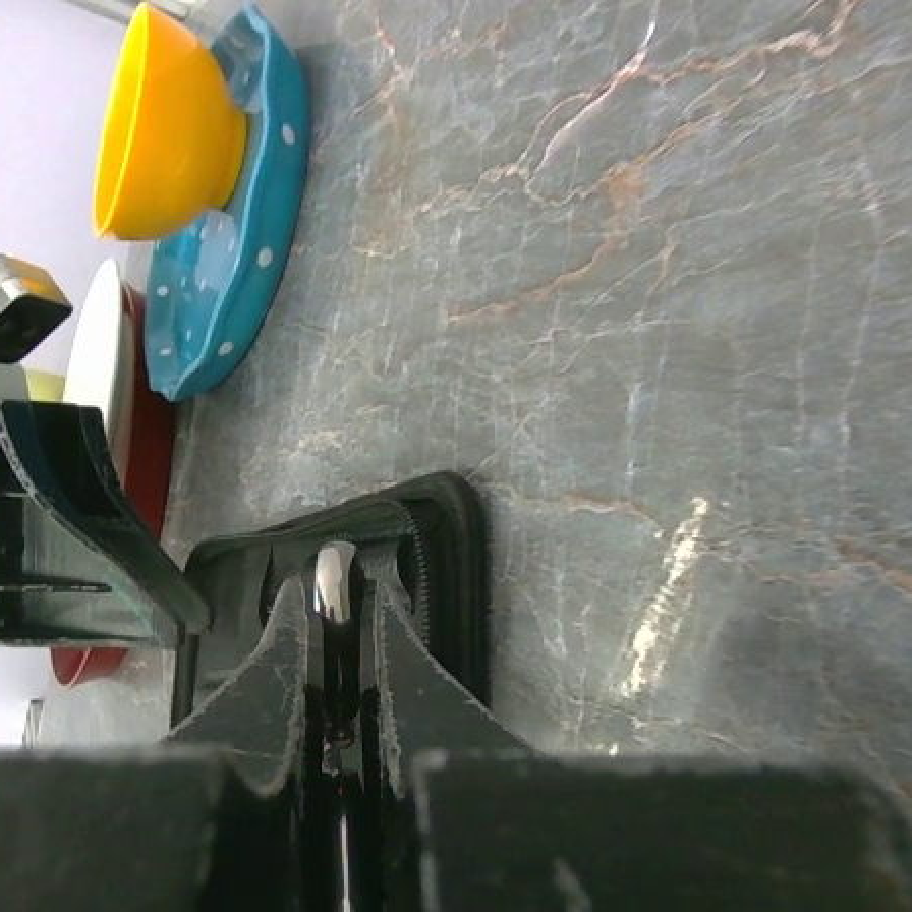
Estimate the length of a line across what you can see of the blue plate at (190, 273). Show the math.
True size ≈ 16.9 cm
Opposite edges: (179, 400), (281, 41)
Size in pixels = √((281 - 179)² + (400 - 41)²) = 373 px
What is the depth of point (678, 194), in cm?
16.0
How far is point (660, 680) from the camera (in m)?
0.149
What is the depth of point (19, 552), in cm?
32.5
